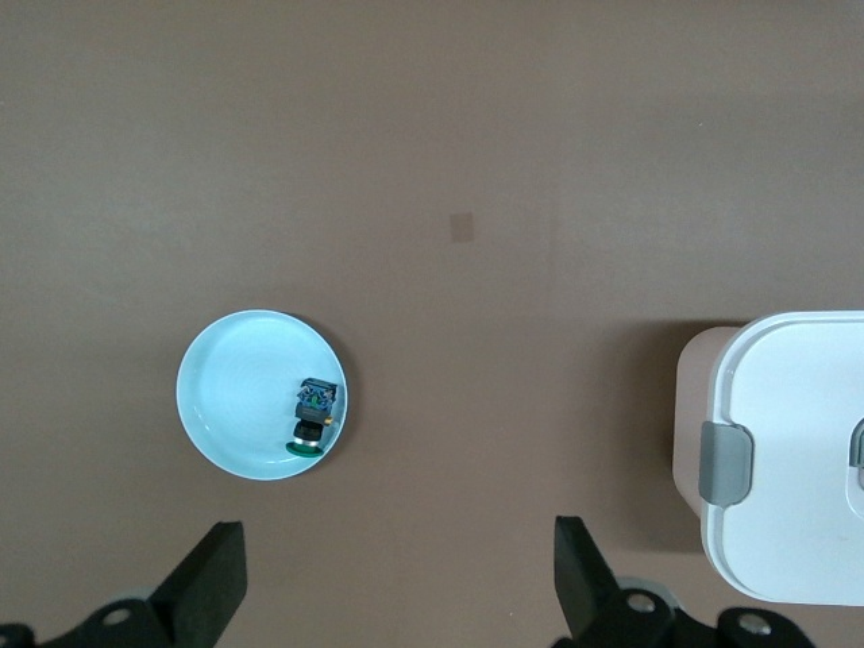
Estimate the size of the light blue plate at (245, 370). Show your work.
Real size ≈ 18.5 cm
Edges: (177, 395), (347, 395)
Apparent size = 347 - 177 = 170 px
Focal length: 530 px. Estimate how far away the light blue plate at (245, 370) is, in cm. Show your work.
Depth = focal length * real size / apparent size = 530 * 18.5 / 170 = 57.7 cm
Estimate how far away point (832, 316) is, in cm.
39.1
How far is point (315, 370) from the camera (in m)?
0.57
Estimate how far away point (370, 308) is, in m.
0.56
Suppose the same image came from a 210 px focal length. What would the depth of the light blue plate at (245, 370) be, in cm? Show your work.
Depth = focal length * real size / apparent size = 210 * 18.5 / 170 = 22.9 cm
